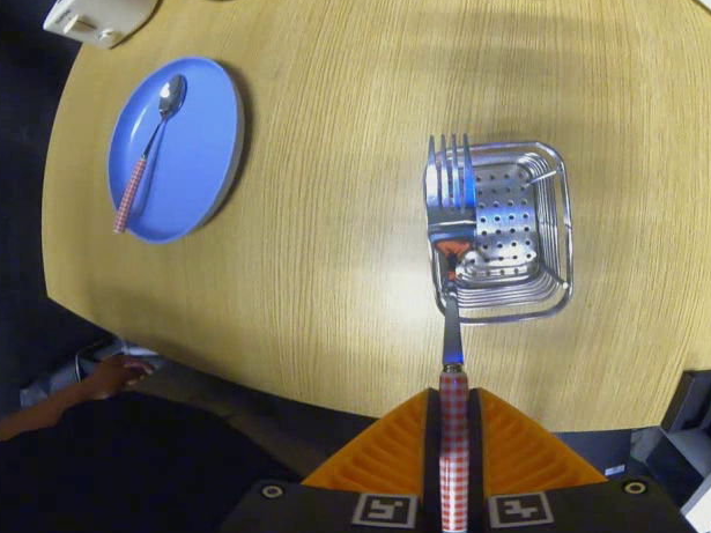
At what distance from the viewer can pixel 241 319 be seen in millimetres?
364

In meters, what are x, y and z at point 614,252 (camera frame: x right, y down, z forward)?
(0.194, -0.009, 0.238)

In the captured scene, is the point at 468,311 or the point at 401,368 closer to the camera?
the point at 468,311

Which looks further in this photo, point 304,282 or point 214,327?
point 214,327

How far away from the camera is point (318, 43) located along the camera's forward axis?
0.294 metres

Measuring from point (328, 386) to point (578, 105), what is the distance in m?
0.353

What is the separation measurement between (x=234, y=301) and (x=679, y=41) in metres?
0.505

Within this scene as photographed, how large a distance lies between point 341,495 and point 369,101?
30.3 centimetres

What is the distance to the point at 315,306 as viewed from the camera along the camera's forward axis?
1.090 feet

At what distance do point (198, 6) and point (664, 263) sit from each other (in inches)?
24.01

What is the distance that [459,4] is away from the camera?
0.802 ft

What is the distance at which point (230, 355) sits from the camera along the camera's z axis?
1.244ft

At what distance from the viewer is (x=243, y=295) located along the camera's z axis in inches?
14.09

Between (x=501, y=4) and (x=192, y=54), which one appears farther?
(x=192, y=54)

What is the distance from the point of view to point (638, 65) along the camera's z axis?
20.1cm

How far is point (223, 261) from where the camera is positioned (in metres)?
0.360

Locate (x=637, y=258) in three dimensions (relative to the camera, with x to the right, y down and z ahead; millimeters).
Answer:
(213, -4, 232)

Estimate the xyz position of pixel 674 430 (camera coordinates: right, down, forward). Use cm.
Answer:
(27.3, 18.7, 22.3)

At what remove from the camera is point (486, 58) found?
0.810ft

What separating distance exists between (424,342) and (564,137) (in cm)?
22.0

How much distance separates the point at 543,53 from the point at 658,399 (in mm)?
365
